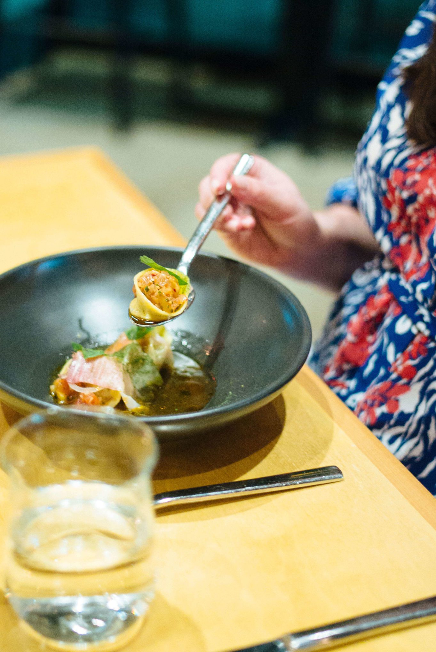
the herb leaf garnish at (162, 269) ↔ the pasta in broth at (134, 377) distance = 100 millimeters
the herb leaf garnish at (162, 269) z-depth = 742 millimeters
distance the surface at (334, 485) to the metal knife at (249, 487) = 58 millimeters
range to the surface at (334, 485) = 635 millimeters
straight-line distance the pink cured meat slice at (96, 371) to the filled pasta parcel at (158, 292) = 98 millimeters
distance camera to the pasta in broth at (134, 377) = 681 millimeters
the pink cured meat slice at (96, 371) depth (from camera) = 664 millimeters
